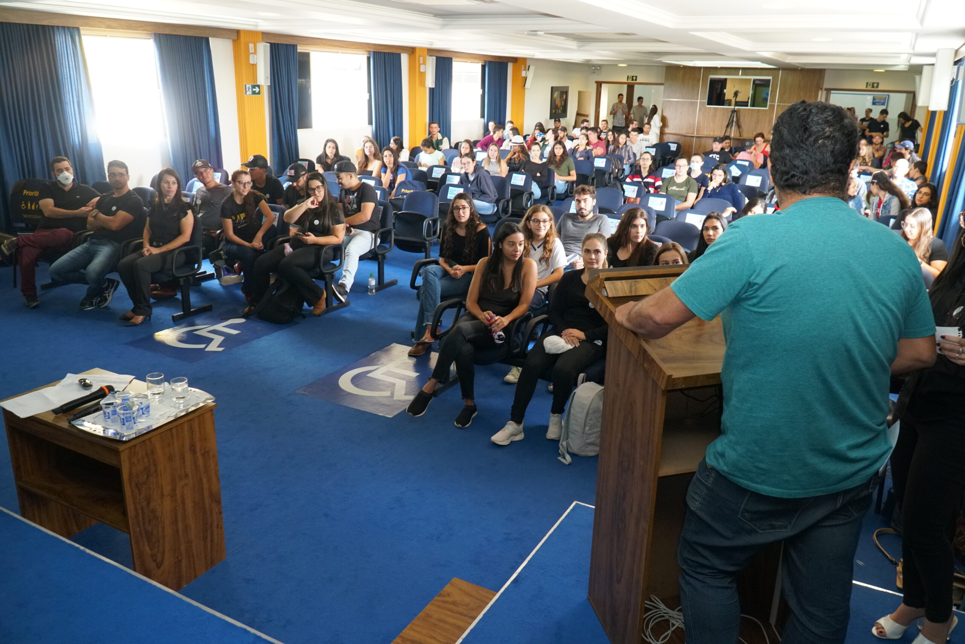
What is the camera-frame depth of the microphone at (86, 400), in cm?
274.8
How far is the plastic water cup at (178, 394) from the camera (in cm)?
277.1
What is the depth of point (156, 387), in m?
2.852
